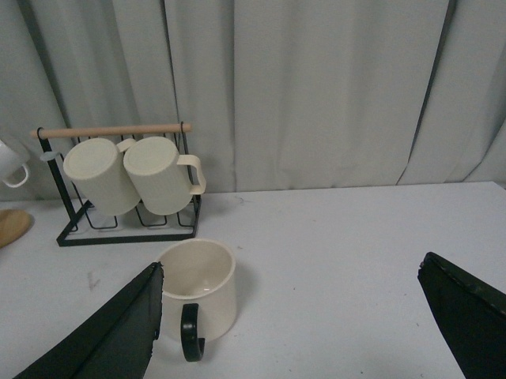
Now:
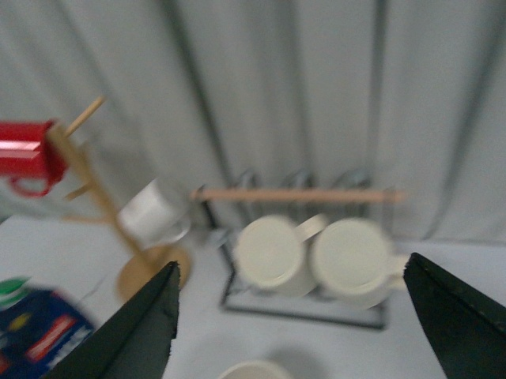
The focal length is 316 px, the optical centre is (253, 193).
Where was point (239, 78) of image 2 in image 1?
[74, 42]
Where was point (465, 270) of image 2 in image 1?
[254, 204]
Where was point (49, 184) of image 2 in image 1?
out of view
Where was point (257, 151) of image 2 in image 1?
[93, 106]
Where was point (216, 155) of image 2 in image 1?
[59, 114]
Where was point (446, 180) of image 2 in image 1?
[230, 133]
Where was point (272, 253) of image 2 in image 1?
[93, 158]
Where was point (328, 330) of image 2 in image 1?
[150, 246]
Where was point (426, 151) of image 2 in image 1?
[212, 109]
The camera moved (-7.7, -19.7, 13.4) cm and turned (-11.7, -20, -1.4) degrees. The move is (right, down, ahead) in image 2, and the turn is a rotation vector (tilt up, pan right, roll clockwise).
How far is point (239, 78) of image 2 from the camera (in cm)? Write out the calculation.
Match in image 1: (74, 42)
Lens distortion: small
Corrected for the turn = (74, 42) rotated by (11.7, 20, 1.4) degrees = (192, -24)
Disparity in y = -24 - 78 = -102 px
Pixels from centre = -24 - 193 = -217 px
Depth = (focal length · move down - pixels from centre · move ahead) / disparity = (316 · (-19.7) - (-217) · 13.4) / (-102) = (-6225.2 - (-2907.8)) / (-102) = -3317.4 / (-102) = 32.5 cm
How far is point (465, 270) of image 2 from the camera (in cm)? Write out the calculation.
Match in image 1: (254, 204)
Lens distortion: small
Corrected for the turn = (254, 204) rotated by (11.7, 20, 1.4) degrees = (371, 138)
Disparity in y = 138 - 270 = -132 px
Pixels from centre = 138 - 193 = -55 px
Depth = (focal length · move down - pixels from centre · move ahead) / disparity = (316 · (-19.7) - (-55) · 13.4) / (-132) = (-6225.2 - (-737)) / (-132) = -5488.2 / (-132) = 41.6 cm
